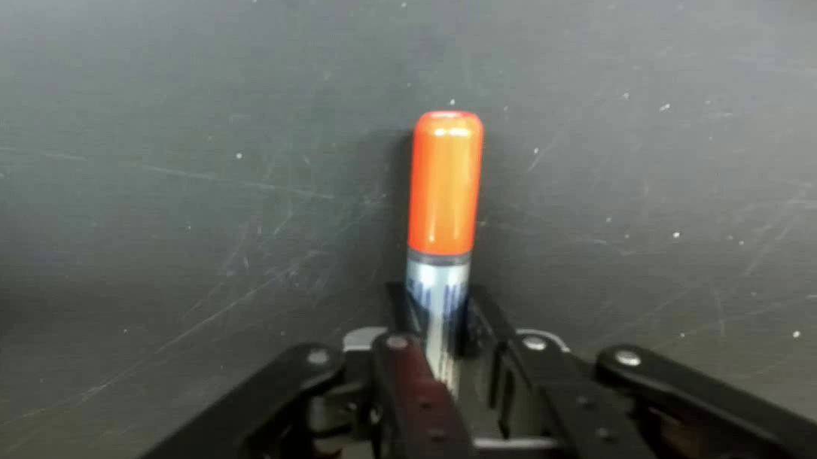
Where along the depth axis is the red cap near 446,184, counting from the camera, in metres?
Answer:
Roughly 0.15m.
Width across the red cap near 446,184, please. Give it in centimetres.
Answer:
Approximately 2cm.
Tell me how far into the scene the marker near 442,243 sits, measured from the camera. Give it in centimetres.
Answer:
15cm from the camera.
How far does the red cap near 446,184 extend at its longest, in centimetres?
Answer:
close to 4cm
